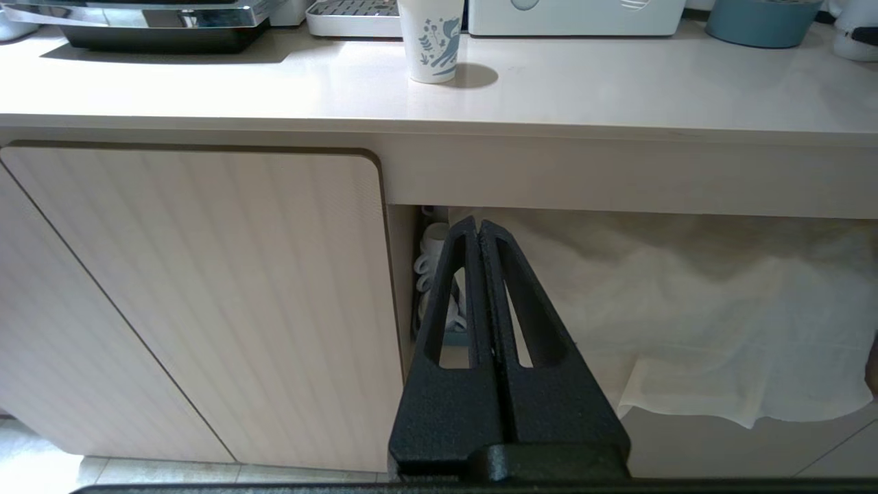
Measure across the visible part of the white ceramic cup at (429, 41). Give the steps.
True size ≈ 5.7 cm
Edge pixels: (404, 41), (459, 41)
Size in pixels = 459 − 404 = 55 px
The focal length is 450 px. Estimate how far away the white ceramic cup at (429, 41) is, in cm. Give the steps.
Distance = focal length × true size ÷ size in pixels = 450 × 5.7 ÷ 55 = 46.6 cm
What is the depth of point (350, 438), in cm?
88.9
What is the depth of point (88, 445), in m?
1.009
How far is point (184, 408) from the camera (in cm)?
84.5
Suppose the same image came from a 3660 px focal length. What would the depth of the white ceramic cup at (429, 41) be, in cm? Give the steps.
Distance = focal length × true size ÷ size in pixels = 3660 × 5.7 ÷ 55 = 379.3 cm
